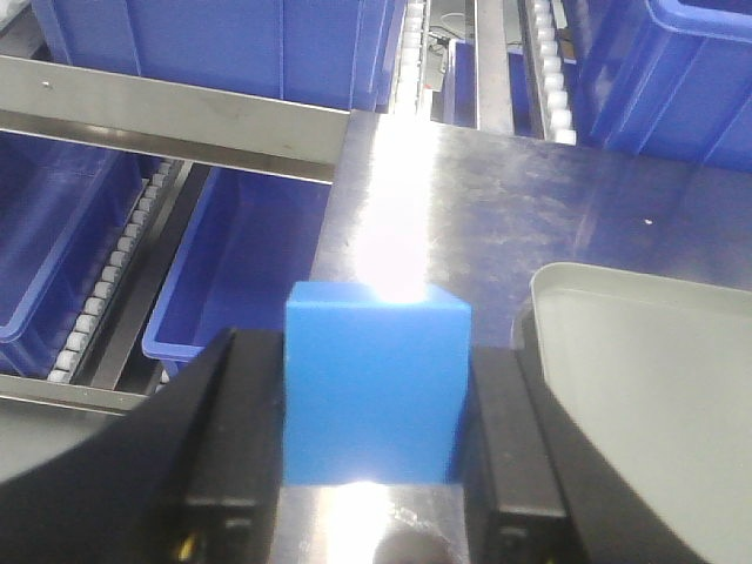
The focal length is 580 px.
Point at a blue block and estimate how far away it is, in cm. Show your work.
Position in the image: (374, 364)
Edges: (287, 382), (466, 384)
Size in the image = √((466 - 287)² + (384 - 382)²) = 179 px
True size ≈ 3.2 cm
Distance = focal length × true size / size in the image = 580 × 3.2 / 179 = 10.4 cm
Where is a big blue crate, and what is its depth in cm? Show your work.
Position in the image: (311, 52)
Edges: (53, 55), (393, 55)
Size in the image = 393 - 53 = 340 px
True size ≈ 32.5 cm
Distance = focal length × true size / size in the image = 580 × 32.5 / 340 = 55.4 cm
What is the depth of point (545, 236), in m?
0.45
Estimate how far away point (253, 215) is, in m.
1.17
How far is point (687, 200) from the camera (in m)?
0.51
